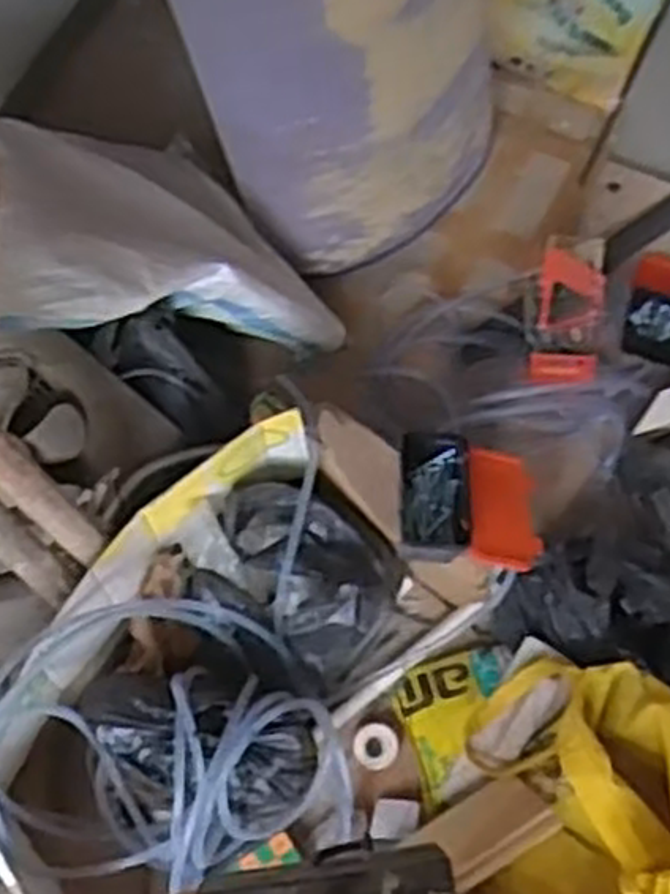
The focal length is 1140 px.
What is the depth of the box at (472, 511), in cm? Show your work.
Edges: (401, 505), (532, 505)
Actual size: about 14.8 cm
Apparent size = 532 - 401 = 131 px
Depth = focal length * actual size / apparent size = 1140 * 14.8 / 131 = 128.8 cm
